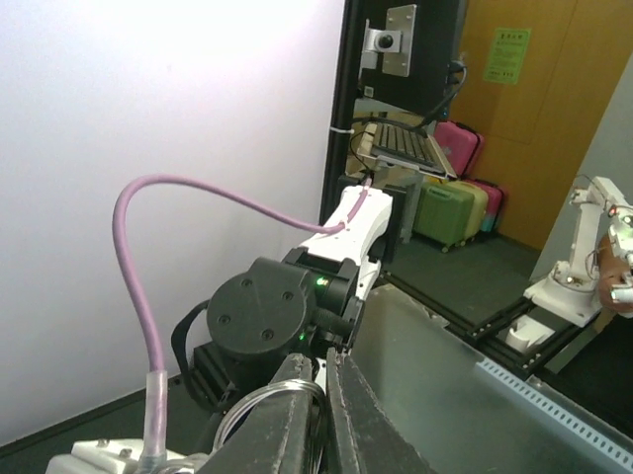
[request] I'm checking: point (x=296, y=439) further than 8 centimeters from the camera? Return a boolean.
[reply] False
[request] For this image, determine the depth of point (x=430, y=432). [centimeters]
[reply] 64.5 centimeters
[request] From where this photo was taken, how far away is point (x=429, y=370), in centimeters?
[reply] 77.5 centimeters
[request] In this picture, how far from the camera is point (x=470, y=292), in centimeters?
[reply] 253.1 centimeters
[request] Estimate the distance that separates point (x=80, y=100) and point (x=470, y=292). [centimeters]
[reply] 248.0 centimeters
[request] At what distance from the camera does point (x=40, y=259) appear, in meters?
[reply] 0.519 meters
